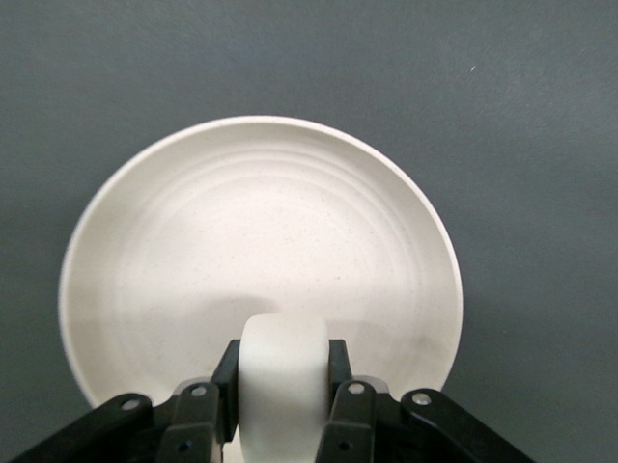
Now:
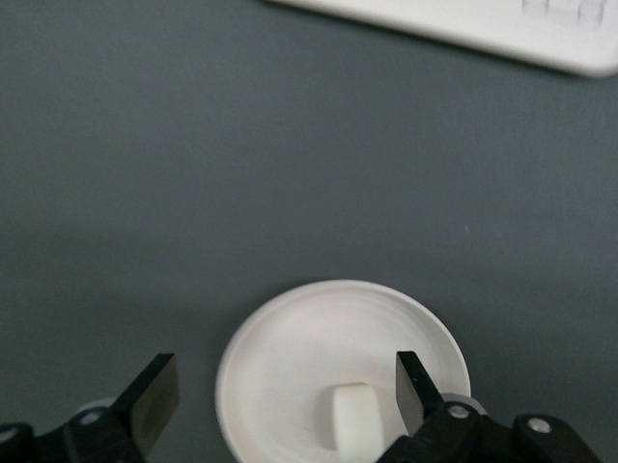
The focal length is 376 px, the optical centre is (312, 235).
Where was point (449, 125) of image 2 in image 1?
out of view
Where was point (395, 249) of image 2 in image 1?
[364, 88]
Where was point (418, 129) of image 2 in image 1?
out of view
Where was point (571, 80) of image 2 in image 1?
out of view
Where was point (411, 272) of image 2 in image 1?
[387, 129]
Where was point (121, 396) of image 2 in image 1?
on the gripper
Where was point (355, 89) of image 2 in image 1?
out of view
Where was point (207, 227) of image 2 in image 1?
[51, 23]
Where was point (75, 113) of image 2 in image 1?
out of view
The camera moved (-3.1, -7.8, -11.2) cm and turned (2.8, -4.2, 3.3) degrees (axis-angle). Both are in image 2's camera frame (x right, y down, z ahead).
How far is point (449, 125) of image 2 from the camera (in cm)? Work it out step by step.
Match in image 1: out of view, so can't triangulate
Depth ≈ 28.5 cm
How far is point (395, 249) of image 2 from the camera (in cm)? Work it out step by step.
Match in image 1: (364, 88)
Lens distortion: small
Corrected for the turn = (364, 88) rotated by (-2.8, 4.2, -3.3) degrees = (383, 104)
Parallax in y = 104 - 249 = -145 px
Pixels from centre = 104 - 235 = -131 px
Depth = (focal length * move down - pixels from centre * move ahead) / parallax = (376 * (-7.8) - (-131) * (-11.2)) / (-145) = (-2932.8 - 1467.2) / (-145) = -4400 / (-145) = 30.3 cm
